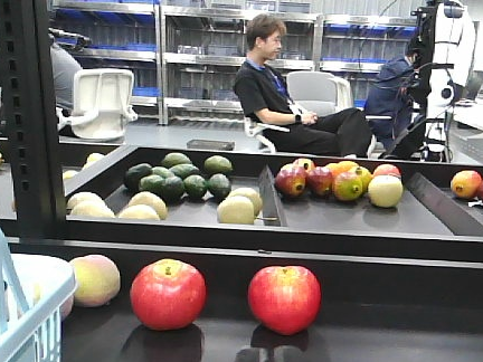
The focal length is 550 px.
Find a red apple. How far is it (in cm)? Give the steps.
Position in the image: (285, 293)
Endpoints: (248, 300), (320, 300)
Apparent size = 320 − 248 = 72 px
Physical size ≈ 9.5 cm
Depth = focal length × physical size ÷ apparent size = 550 × 9.5 ÷ 72 = 72.6 cm
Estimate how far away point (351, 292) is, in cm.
84.8
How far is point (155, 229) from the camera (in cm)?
93.5
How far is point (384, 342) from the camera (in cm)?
74.0
